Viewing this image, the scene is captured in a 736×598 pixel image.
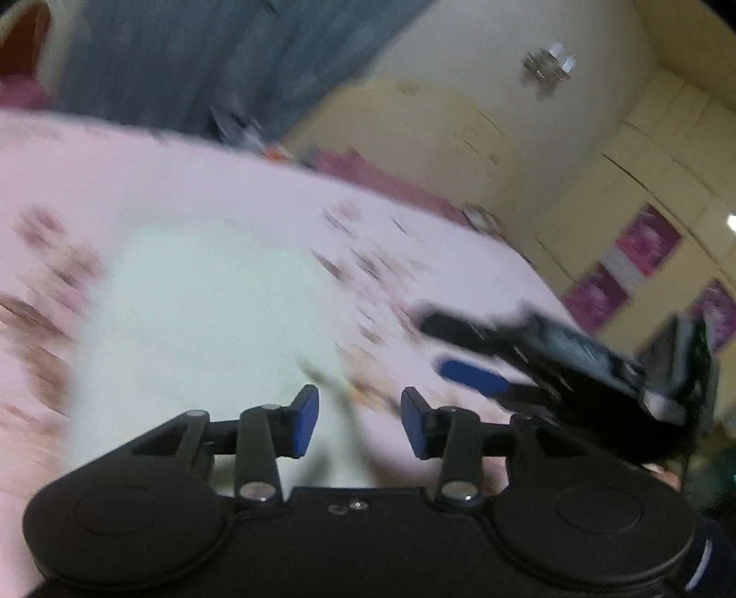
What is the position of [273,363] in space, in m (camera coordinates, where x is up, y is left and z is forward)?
(-0.040, 0.067, 0.253)

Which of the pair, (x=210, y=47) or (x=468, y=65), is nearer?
(x=210, y=47)

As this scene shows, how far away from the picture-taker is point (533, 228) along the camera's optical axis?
2.475m

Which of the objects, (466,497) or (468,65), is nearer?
(466,497)

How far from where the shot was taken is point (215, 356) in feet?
0.742

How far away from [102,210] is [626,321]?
2669 millimetres

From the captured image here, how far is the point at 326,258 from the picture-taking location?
15.62 inches

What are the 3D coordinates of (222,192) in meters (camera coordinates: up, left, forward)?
(0.145, 0.168, 0.374)

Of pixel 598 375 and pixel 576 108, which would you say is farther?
pixel 576 108

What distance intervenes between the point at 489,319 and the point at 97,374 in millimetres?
511

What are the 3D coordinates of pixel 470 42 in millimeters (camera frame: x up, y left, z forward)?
(1382, -560, 1281)

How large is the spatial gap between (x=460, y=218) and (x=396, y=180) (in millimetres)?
493

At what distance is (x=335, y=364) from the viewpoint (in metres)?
0.290

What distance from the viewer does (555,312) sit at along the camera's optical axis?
0.728 metres

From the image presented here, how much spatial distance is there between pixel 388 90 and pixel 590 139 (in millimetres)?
1725

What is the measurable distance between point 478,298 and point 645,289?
7.092 feet

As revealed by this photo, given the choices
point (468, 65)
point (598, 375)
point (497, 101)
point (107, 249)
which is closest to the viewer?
point (598, 375)

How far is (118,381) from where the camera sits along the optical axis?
0.168 m

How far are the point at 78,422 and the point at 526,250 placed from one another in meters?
2.900

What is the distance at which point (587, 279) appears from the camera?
214.9cm

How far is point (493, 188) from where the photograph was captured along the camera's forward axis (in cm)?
204.8

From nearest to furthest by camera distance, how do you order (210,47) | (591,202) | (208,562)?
(208,562)
(210,47)
(591,202)

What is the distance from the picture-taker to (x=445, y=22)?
3.872 ft
